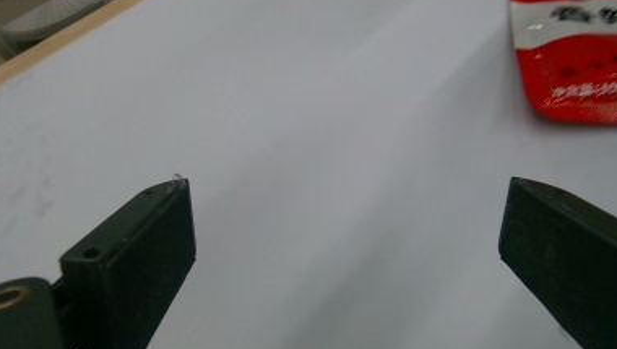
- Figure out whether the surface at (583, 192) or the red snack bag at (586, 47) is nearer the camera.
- The surface at (583, 192)
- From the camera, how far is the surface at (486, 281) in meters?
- Around 0.157 m
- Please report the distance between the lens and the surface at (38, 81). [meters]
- Around 0.317 m
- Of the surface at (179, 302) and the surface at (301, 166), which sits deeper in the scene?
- The surface at (301, 166)
